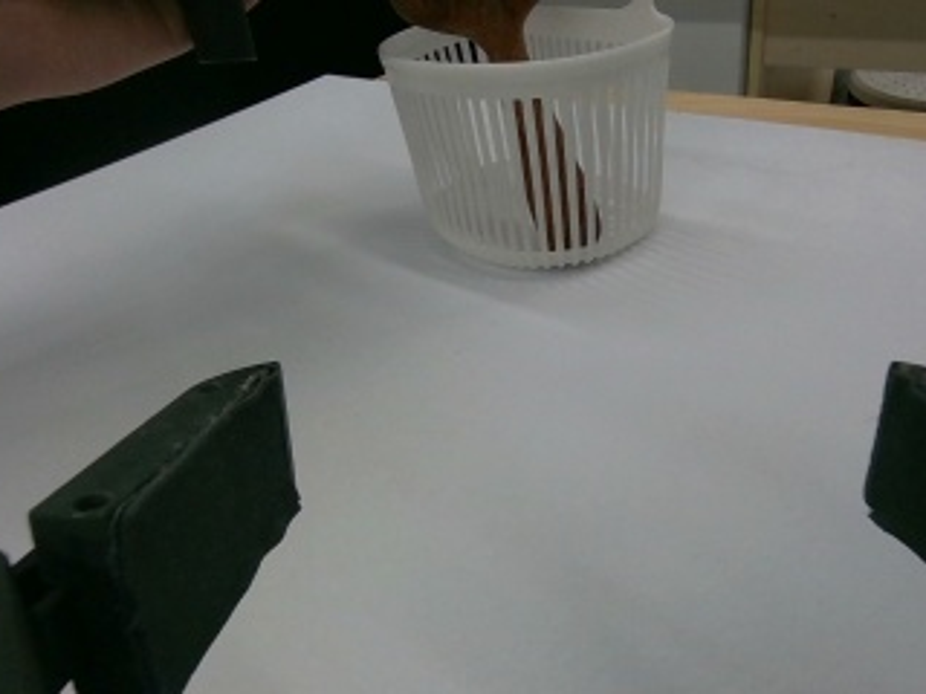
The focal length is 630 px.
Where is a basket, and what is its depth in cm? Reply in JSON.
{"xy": [533, 143], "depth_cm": 25.4}
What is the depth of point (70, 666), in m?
0.06
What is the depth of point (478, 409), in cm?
23.1
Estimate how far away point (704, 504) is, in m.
0.18
